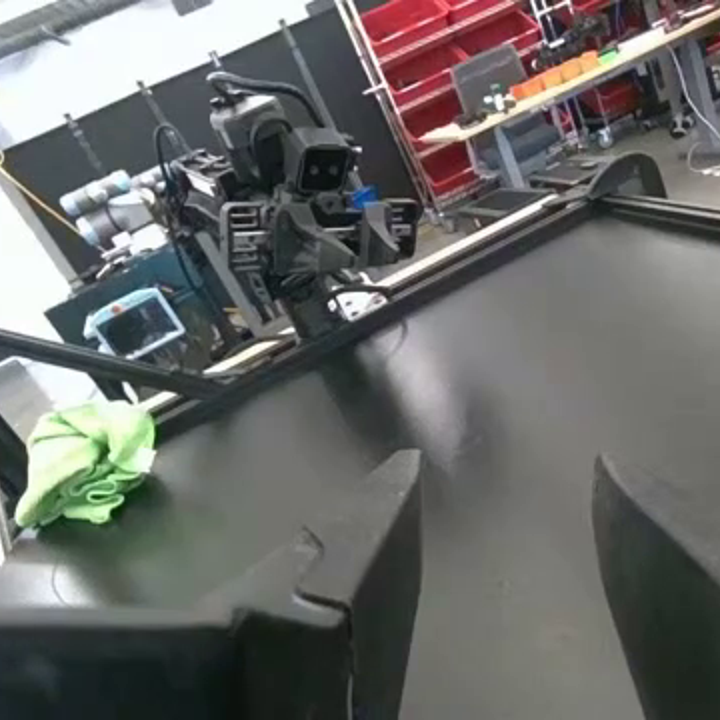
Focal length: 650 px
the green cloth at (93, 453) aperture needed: 11.2 cm
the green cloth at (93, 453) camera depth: 61.3 cm
